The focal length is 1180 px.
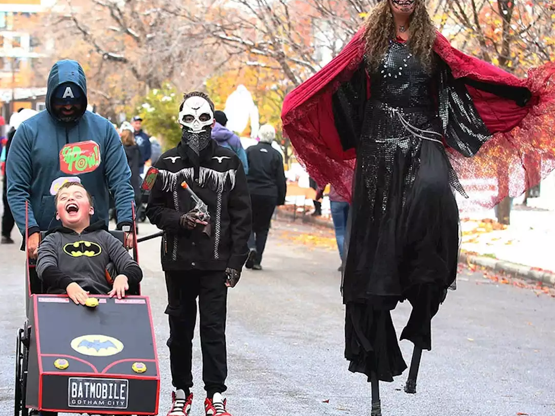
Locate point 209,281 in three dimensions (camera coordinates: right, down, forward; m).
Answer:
(-0.38, 0.41, 6.59)

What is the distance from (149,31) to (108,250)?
42.9 metres

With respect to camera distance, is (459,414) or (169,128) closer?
(459,414)

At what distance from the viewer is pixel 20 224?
6.42 m

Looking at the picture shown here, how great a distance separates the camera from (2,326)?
1002cm

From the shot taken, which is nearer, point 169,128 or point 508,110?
point 508,110

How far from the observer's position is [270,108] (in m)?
41.5

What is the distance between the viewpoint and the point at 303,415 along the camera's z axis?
680cm

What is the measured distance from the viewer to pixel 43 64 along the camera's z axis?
72.2m

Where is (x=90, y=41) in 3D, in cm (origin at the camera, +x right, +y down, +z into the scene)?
(-793, -704, 4985)

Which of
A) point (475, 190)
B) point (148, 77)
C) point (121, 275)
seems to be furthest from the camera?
point (148, 77)

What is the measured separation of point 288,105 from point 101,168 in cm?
115

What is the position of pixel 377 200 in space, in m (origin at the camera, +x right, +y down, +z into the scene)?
(0.57, -0.04, 6.67)

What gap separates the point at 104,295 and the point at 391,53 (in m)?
2.14

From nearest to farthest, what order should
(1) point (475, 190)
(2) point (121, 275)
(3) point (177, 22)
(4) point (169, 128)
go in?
1. (2) point (121, 275)
2. (1) point (475, 190)
3. (3) point (177, 22)
4. (4) point (169, 128)

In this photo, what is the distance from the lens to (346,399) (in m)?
7.30

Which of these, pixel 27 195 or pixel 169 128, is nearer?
pixel 27 195

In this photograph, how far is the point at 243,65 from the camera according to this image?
1284 inches

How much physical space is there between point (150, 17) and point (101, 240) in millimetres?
43476

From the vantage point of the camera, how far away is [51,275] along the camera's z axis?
5848 millimetres

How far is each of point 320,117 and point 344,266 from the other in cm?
91

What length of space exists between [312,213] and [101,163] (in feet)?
66.2

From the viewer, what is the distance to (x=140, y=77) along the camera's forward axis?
157 ft
